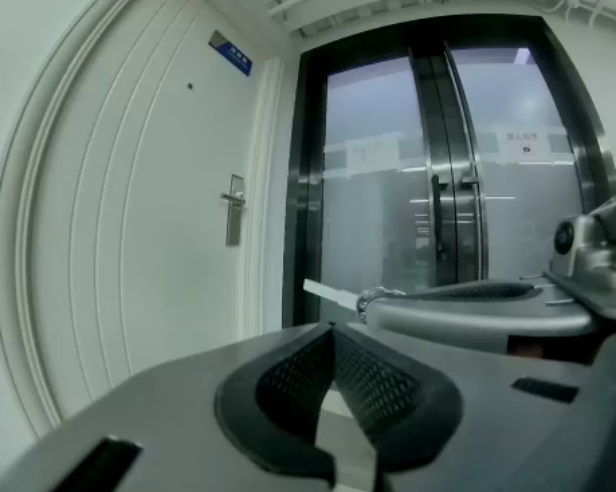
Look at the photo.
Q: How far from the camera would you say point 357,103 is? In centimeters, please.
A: 109.6 cm
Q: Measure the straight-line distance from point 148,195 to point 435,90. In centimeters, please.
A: 148.7 cm
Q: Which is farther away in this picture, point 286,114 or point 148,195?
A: point 286,114
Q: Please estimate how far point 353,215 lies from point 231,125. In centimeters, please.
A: 78.7 cm
